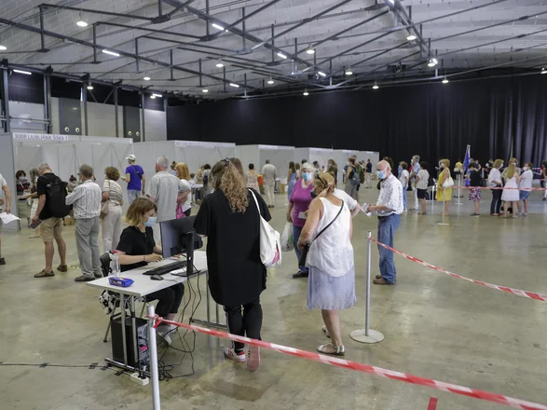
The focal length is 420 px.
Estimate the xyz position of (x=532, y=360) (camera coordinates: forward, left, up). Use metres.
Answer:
(2.94, -1.82, -1.09)

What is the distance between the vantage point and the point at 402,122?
72.1ft

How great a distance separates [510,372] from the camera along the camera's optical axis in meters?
2.77

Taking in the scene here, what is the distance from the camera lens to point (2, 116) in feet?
51.0

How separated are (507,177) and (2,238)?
415 inches

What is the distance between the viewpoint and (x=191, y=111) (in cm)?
2621

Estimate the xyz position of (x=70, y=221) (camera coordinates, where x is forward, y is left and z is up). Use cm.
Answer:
(932, 452, -36)

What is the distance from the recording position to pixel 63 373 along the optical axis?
111 inches

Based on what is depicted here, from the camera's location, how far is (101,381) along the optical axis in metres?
2.71

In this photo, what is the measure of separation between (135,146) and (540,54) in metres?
16.5

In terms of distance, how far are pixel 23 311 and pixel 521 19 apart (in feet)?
43.8

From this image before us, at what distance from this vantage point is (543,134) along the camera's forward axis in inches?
746

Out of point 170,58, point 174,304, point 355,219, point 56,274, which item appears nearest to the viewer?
point 174,304

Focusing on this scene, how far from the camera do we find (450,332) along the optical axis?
343 cm

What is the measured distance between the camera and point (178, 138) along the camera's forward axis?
86.4 ft

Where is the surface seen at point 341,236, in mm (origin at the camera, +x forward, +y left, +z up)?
(2821, -459, -211)

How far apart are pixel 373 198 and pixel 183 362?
12095 mm

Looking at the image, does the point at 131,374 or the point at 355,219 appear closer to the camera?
the point at 131,374

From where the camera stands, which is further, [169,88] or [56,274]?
[169,88]

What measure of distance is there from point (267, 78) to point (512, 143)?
476 inches

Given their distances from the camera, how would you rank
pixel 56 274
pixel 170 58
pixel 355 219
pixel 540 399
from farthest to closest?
pixel 170 58, pixel 355 219, pixel 56 274, pixel 540 399

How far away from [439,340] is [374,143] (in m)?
20.5

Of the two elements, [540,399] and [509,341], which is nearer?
[540,399]
